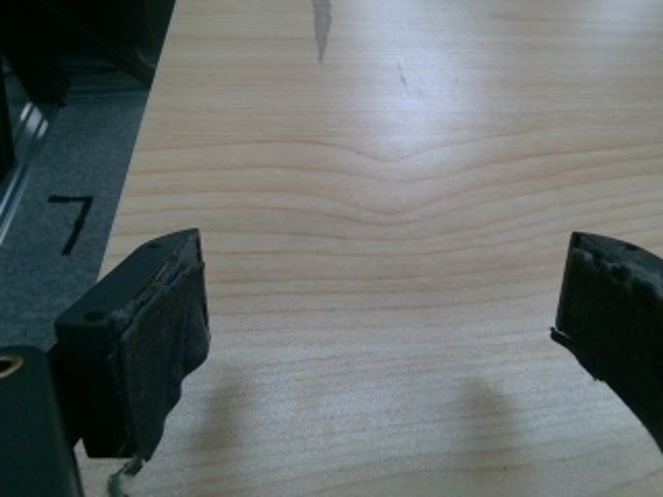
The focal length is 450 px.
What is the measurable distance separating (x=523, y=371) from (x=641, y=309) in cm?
4.8

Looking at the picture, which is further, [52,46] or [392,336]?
[52,46]

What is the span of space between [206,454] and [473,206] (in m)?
0.109

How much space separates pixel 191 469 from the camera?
0.101 meters

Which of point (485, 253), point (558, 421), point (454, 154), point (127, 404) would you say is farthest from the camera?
point (454, 154)

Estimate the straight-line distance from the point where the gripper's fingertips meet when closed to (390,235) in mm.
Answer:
32

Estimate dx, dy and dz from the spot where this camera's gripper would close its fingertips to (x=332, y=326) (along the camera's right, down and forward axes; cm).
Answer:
(-1.1, 1.4, 1.0)

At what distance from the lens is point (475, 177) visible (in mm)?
159

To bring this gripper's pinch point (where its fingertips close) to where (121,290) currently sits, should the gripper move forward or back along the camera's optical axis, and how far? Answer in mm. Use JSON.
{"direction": "back", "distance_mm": 42}

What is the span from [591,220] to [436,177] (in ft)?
0.175

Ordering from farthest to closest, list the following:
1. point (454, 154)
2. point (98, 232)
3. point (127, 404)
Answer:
1. point (98, 232)
2. point (454, 154)
3. point (127, 404)

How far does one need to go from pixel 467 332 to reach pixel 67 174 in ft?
3.960

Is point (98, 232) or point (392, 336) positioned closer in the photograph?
point (392, 336)

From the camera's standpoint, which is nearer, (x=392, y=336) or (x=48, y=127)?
(x=392, y=336)

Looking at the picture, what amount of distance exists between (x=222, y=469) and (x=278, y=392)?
21mm

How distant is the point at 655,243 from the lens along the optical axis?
5.64 inches

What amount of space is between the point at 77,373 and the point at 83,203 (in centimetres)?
112.5

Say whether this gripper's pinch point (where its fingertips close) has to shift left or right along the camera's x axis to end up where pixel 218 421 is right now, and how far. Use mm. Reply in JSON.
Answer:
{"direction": "left", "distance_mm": 38}

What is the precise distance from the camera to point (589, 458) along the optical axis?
0.342 feet

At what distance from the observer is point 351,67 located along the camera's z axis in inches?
7.77

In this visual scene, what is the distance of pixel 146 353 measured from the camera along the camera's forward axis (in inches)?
2.78

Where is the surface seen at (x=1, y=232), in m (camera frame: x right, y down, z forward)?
(-0.728, -0.034, 0.994)

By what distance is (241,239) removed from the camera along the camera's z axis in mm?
140

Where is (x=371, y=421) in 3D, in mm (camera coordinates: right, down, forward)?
(10, 42, 108)

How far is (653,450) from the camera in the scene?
10.5cm

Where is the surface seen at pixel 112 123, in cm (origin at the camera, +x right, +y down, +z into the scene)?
(-59.0, -33.9, 121.8)

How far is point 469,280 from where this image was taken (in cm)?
13.3
